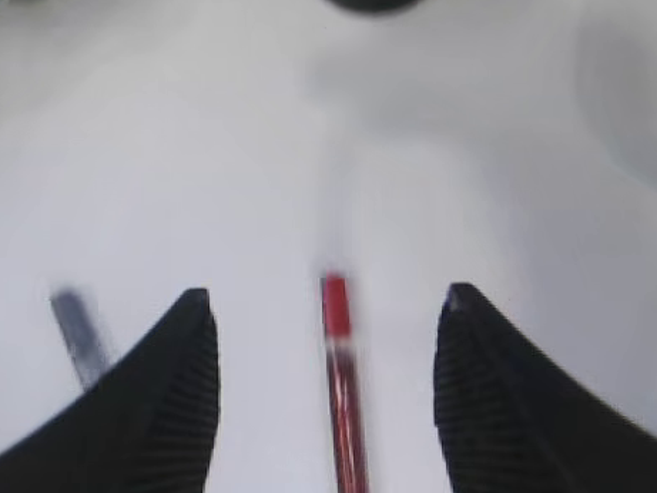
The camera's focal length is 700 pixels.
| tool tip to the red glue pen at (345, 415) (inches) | 9 |
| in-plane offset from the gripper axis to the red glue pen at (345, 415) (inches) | right by 1, down by 7 |
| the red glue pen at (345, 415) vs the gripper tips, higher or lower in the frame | lower |
